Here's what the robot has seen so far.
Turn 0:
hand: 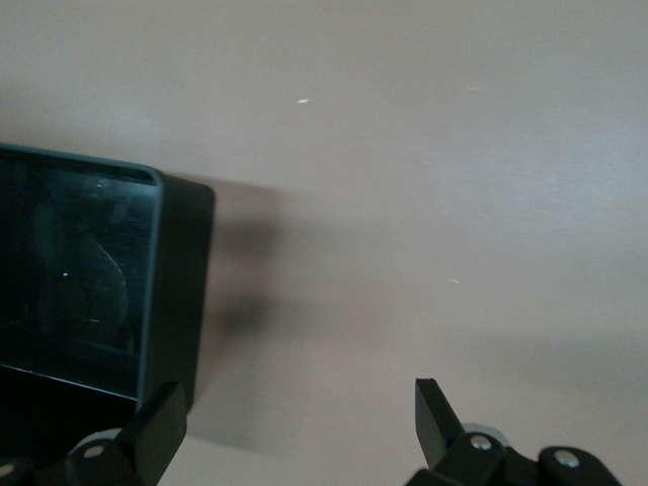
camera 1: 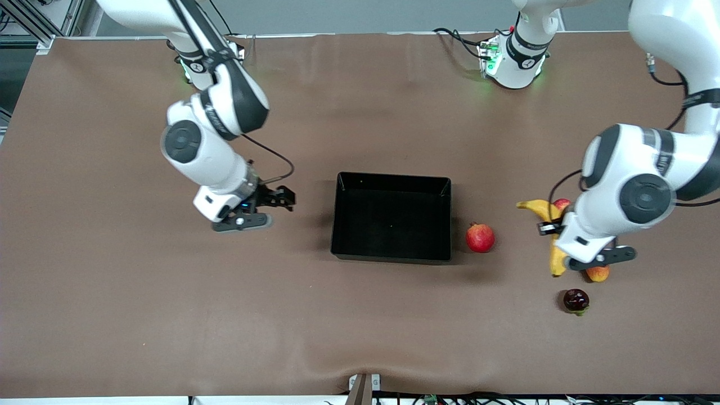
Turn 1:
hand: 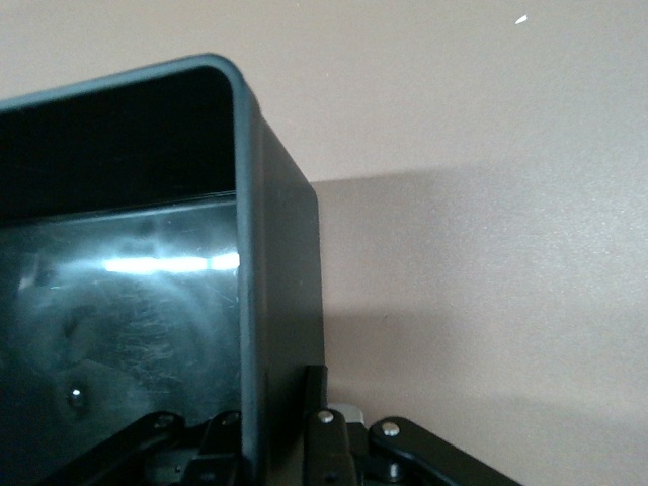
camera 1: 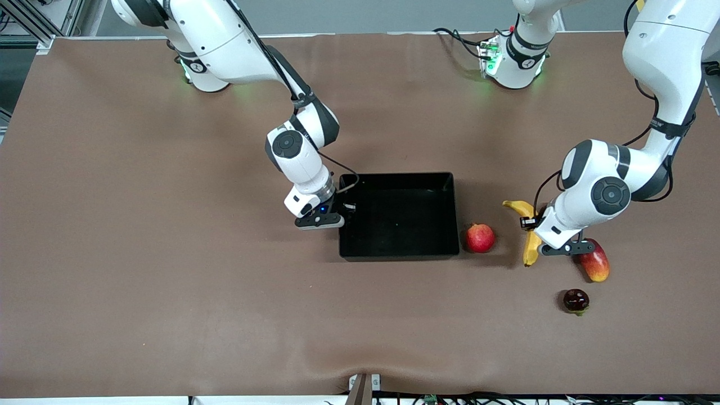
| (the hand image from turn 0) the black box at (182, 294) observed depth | 300 millimetres |
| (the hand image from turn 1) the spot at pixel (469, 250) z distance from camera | 175 millimetres |
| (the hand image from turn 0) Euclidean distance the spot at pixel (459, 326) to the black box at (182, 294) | 223 millimetres |
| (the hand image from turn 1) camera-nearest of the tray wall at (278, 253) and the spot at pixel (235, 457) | the spot at pixel (235, 457) |
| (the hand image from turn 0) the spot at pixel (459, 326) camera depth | 322 millimetres |
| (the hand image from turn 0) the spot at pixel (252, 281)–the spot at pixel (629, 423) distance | 326 millimetres |
